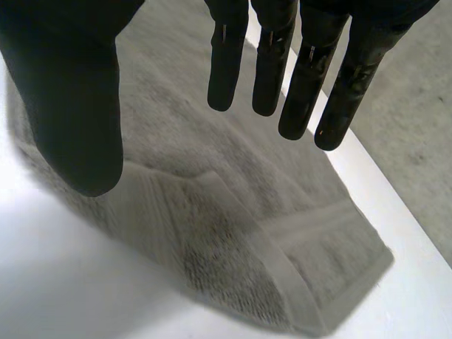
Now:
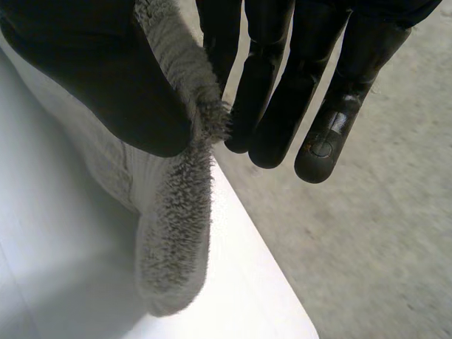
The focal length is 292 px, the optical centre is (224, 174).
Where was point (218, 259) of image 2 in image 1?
[403, 265]
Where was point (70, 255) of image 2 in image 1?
[271, 239]
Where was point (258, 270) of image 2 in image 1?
[444, 286]
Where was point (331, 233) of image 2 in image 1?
out of view
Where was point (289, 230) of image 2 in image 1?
out of view
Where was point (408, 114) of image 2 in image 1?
out of view
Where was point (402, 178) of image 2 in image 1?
out of view
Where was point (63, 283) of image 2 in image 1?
[271, 272]
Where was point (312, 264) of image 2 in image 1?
out of view
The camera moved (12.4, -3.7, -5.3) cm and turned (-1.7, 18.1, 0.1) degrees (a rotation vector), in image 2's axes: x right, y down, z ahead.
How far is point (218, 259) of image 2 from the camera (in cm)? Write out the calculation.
Same point in image 1: (403, 265)
Lens distortion: small
With the camera's turn undone = (403, 265) rotated by (1.7, -18.1, -0.1) degrees = (293, 245)
Disparity in x = 293 - 218 = 75 px
Pixels from centre = 293 - 224 = 69 px
Depth = (focal length * move right - pixels from centre * move ahead) / disparity = (292 * 12.4 - 69 * (-5.3)) / 75 = (3620.8 - (-365.7)) / 75 = 3986.5 / 75 = 53.2 cm
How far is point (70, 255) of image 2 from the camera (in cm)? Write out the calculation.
Same point in image 1: (271, 239)
Lens distortion: small
With the camera's turn undone = (271, 239) rotated by (1.7, -18.1, -0.1) degrees = (178, 230)
Disparity in x = 178 - 70 = 108 px
Pixels from centre = 178 - 224 = -46 px
Depth = (focal length * move right - pixels from centre * move ahead) / disparity = (292 * 12.4 - (-46) * (-5.3)) / 108 = (3620.8 - 243.8) / 108 = 3377 / 108 = 31.3 cm
